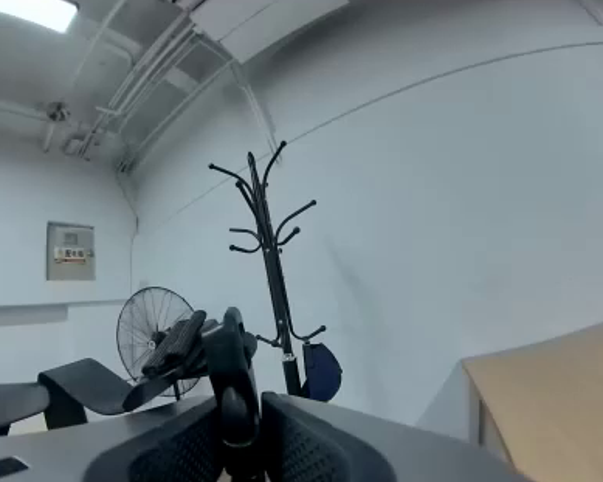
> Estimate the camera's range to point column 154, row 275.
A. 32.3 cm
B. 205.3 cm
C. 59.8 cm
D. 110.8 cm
B
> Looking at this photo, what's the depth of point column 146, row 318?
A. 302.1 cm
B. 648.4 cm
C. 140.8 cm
C
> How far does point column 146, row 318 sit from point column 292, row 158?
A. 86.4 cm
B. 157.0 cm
B
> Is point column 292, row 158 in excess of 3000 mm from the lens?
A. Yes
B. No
B
